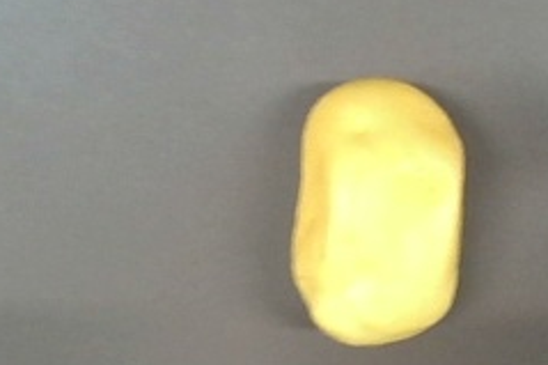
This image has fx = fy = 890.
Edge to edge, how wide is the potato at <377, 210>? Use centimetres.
5.5
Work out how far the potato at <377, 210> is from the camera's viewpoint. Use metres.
0.283
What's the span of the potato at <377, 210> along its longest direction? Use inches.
3.4
